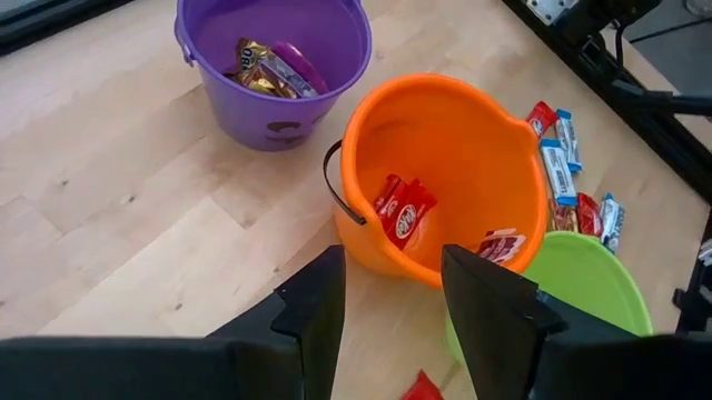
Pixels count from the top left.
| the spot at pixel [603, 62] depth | 0.566 m. |
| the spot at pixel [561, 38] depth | 0.560 m. |
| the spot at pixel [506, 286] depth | 0.076 m. |
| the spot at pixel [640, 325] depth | 0.302 m. |
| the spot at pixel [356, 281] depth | 0.351 m. |
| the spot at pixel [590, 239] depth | 0.308 m. |
